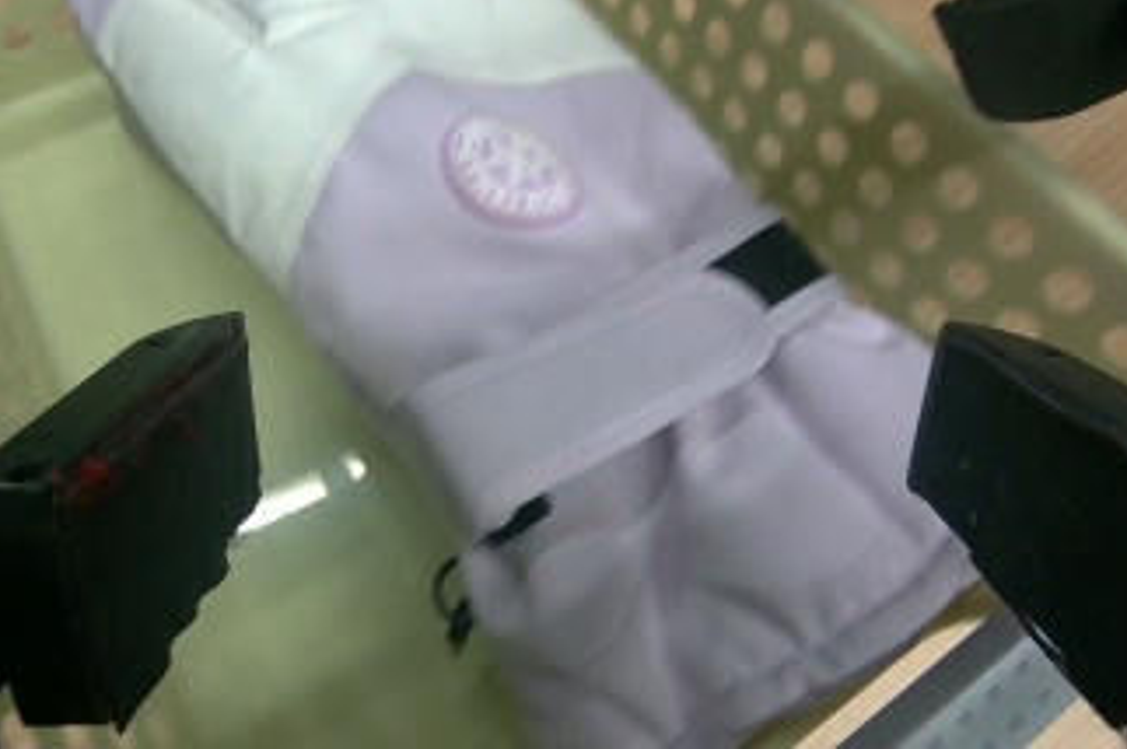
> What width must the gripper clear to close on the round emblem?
29 mm
